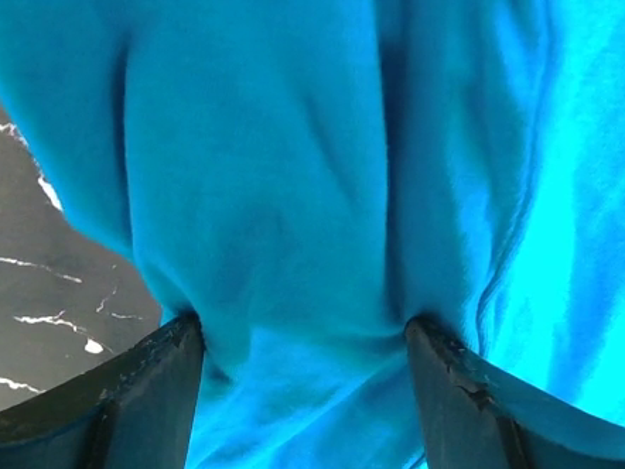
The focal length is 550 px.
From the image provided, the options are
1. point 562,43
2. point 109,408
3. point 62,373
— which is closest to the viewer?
point 109,408

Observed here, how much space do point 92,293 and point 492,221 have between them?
10.6 cm

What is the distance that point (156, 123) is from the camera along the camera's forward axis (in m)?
0.113

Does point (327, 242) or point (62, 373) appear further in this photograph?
point (62, 373)

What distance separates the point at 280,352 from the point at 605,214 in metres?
0.087

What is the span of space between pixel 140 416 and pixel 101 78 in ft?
0.215

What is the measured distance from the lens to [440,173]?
0.117 meters

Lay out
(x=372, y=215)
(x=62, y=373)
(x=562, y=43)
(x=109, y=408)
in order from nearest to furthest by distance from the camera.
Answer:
1. (x=109, y=408)
2. (x=562, y=43)
3. (x=372, y=215)
4. (x=62, y=373)

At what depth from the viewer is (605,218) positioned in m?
0.126

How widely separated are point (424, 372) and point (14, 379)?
0.135 metres

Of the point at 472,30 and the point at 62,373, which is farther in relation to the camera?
the point at 62,373

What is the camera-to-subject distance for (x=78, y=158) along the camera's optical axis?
121 millimetres

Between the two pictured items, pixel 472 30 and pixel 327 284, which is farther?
pixel 327 284

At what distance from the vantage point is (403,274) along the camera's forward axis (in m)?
0.134

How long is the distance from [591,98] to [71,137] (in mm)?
107

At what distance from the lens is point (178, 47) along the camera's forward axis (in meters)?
0.105

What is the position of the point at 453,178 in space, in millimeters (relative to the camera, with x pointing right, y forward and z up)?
(30, 117, 12)

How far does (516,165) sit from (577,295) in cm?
4.5

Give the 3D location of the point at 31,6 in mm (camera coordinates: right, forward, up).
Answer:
(-51, 101, 41)

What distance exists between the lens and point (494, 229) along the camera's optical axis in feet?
0.407

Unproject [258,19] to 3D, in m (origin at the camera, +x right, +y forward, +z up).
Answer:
(-0.010, 0.102, 0.039)

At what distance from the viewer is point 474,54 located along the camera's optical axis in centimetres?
10.4

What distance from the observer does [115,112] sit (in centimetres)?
11.5
